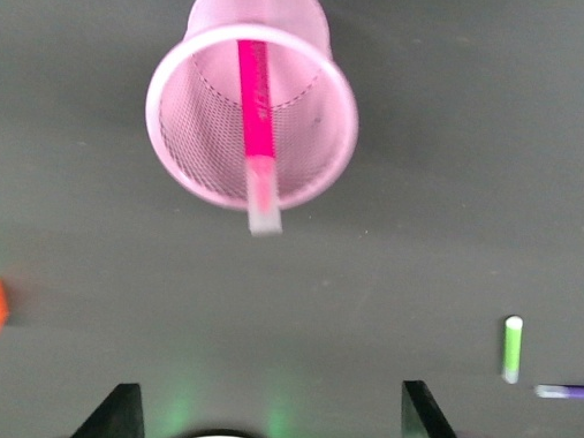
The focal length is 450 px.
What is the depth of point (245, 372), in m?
0.532
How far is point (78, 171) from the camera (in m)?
0.322
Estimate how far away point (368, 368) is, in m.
0.536
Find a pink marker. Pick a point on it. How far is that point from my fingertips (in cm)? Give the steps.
Where the fingertips would meet: at (273, 411), depth ≈ 16.4 cm
Pink marker: at (257, 118), depth ≈ 20.9 cm
Ahead = object depth - fingertip depth = 20.9 - 16.4 = 4.5 cm
Right of the fingertips ≈ -1.1 cm
Down from the fingertips ≈ -12.0 cm
Distance = √(ahead² + right² + down²) = √(4.5² + (-1.1)² + (-12.0)²) = 12.9 cm
